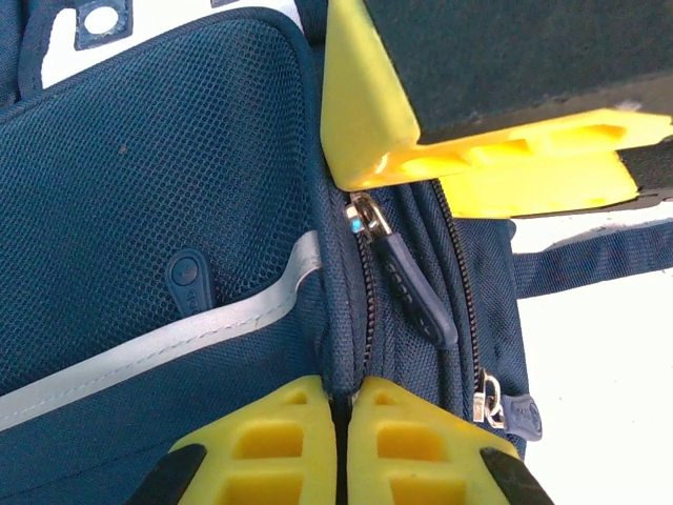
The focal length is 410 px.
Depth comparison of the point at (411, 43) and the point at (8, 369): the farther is the point at (8, 369).
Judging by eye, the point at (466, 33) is 0.06 m from the camera.
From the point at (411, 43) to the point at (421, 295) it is 0.06 m.
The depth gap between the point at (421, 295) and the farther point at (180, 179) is 0.03 m.
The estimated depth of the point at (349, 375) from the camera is 0.08 m.
